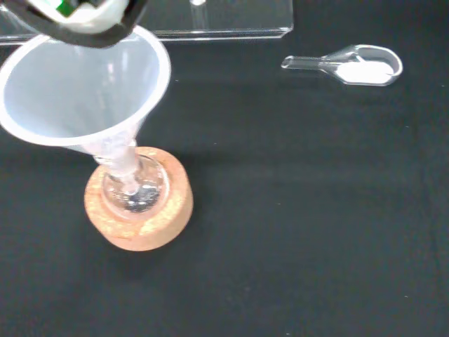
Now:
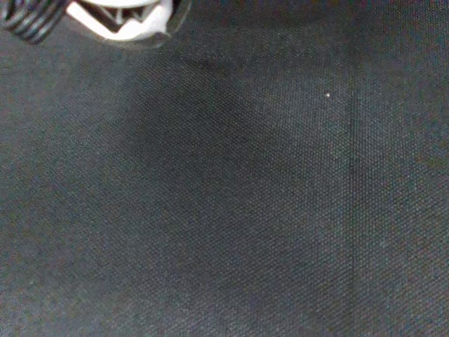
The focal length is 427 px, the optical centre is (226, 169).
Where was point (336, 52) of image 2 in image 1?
[409, 109]
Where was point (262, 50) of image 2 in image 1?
[384, 109]
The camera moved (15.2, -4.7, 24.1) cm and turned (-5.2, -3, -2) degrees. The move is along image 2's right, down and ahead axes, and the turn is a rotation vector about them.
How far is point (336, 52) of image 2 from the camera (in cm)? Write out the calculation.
Match in image 1: (409, 109)
Lens distortion: small
Corrected for the turn = (409, 109) rotated by (5.2, 3, 2) degrees = (442, 74)
Disparity in x = 442 − 336 = 106 px
Pixels from centre = 442 − 226 = 216 px
Depth = (focal length × move right − pixels from centre × move ahead) ÷ disparity = (427 × 15.2 − 216 × 24.1) ÷ 106 = (6490.4 − 5205.6) ÷ 106 = 1284.8 ÷ 106 = 12.1 cm
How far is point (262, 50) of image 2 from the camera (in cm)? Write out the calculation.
Match in image 1: (384, 109)
Lens distortion: small
Corrected for the turn = (384, 109) rotated by (5.2, 3, 2) degrees = (416, 73)
Disparity in x = 416 − 262 = 154 px
Pixels from centre = 416 − 226 = 190 px
Depth = (focal length × move right − pixels from centre × move ahead) ÷ disparity = (427 × 15.2 − 190 × 24.1) ÷ 154 = (6490.4 − 4579) ÷ 154 = 1911.4 ÷ 154 = 12.4 cm
